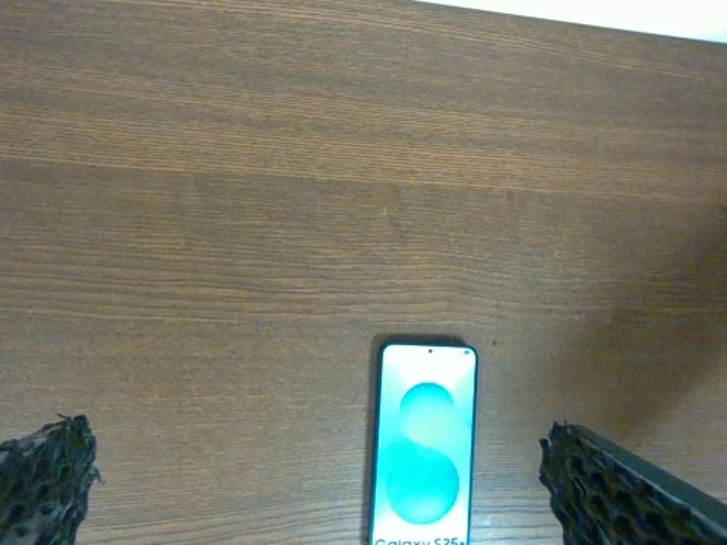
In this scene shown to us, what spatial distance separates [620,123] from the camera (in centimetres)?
43.8

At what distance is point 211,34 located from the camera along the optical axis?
353 mm

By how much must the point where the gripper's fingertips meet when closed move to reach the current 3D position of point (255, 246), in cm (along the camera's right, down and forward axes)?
(-7.1, -5.3, 25.6)

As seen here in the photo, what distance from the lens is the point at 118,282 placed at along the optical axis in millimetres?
326

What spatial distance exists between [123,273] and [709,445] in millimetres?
496

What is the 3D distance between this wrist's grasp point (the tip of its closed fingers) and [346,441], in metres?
0.28

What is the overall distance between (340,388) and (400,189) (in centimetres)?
15.7

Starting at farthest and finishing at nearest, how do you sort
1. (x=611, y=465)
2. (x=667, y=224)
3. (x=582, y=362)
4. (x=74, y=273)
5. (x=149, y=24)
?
(x=667, y=224) → (x=582, y=362) → (x=149, y=24) → (x=74, y=273) → (x=611, y=465)

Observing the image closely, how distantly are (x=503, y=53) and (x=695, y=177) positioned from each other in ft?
0.68

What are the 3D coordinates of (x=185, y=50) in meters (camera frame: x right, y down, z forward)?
(-0.129, -0.161, 0.347)

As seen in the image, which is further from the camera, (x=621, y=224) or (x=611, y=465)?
(x=621, y=224)

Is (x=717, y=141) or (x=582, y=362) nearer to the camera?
(x=582, y=362)

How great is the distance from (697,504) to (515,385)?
0.34 m

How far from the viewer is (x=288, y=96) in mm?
365

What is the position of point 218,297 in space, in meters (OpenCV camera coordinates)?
(-0.103, 0.018, 0.342)

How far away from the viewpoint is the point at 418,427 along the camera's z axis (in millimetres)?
365

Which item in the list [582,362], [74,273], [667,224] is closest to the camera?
[74,273]

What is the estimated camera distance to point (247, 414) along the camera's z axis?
0.34 metres

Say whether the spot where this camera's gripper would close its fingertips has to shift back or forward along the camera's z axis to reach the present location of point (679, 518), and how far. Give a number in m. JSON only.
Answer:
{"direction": "back", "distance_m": 0.027}

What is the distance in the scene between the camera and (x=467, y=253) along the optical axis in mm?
393

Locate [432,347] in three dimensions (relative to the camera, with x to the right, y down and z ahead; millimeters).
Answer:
(51, 56, 372)

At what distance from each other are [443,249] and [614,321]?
0.16 meters

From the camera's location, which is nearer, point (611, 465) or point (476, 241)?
point (611, 465)

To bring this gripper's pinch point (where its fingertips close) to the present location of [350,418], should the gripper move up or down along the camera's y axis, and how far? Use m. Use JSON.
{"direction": "down", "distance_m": 0.073}

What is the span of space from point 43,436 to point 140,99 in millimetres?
318

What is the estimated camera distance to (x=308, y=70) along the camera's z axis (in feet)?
1.21

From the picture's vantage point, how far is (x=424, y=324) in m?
0.38
